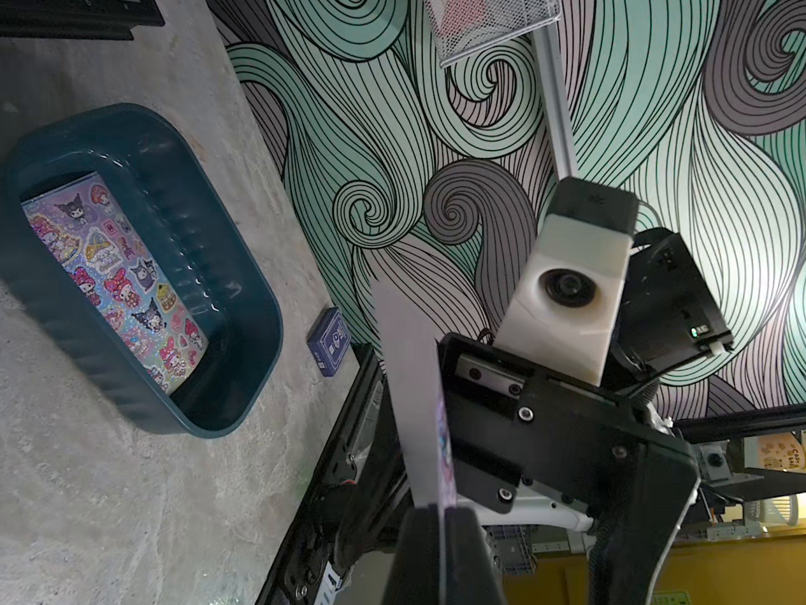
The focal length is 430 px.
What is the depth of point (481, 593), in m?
0.07
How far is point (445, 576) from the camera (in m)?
0.07
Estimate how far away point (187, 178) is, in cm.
38.9
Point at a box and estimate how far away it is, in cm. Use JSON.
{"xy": [330, 333], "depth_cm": 65.0}
